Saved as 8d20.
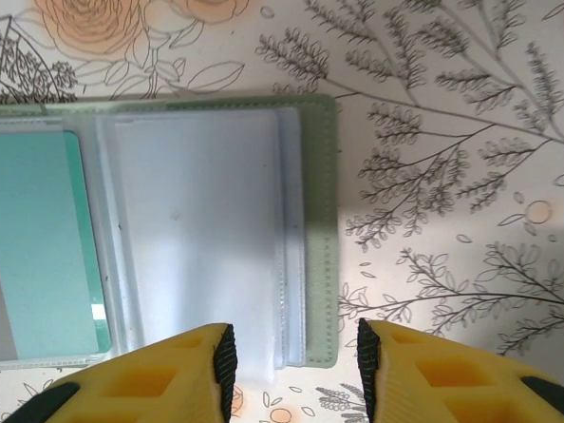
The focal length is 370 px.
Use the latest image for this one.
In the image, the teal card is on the left.
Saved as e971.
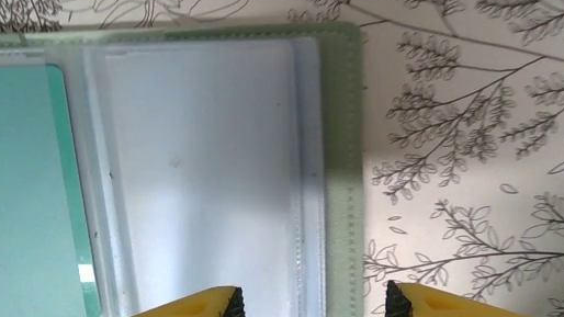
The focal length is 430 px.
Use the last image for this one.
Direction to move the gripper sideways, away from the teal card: right.
